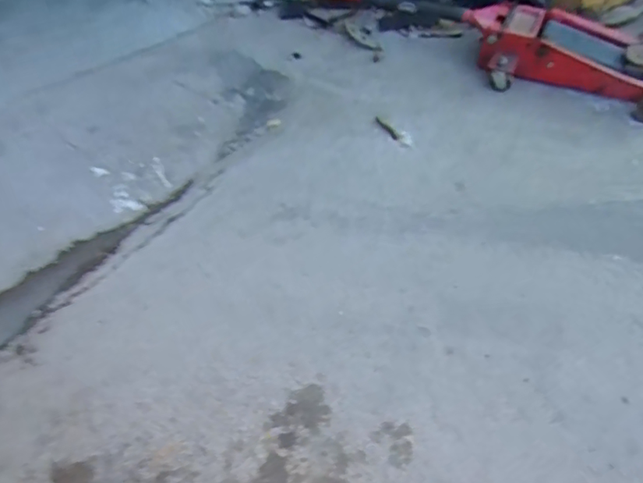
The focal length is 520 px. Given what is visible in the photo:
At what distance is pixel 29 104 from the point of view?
5.541ft

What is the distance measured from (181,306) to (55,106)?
0.888 metres

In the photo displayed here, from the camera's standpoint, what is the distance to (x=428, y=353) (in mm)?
1184

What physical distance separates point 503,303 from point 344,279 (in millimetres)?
377

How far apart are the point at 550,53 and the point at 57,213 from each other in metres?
1.516

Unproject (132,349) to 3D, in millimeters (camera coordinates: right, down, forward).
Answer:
(-458, 262, 1225)

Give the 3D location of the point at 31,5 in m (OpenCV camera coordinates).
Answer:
(-1.020, -0.822, 1.853)

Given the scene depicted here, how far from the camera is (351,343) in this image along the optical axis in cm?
120.1

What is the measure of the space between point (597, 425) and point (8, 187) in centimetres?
169.5

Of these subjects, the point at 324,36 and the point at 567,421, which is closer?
the point at 567,421

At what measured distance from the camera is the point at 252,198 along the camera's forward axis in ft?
4.817

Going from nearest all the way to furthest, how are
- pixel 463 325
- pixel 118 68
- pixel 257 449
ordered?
pixel 257 449 < pixel 463 325 < pixel 118 68

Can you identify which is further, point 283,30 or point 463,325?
point 283,30

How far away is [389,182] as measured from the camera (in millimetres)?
1475

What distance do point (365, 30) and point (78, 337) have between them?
4.477 feet

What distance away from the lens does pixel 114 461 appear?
1.064 m

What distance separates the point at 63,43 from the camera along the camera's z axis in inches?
72.92

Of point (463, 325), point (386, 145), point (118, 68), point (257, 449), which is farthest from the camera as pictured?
point (118, 68)

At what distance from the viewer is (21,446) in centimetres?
109.9

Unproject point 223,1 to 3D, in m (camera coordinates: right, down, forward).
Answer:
(-0.369, -0.886, 1.994)

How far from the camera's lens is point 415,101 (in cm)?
173.3

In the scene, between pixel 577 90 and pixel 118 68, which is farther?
pixel 118 68

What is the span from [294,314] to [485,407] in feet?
1.557
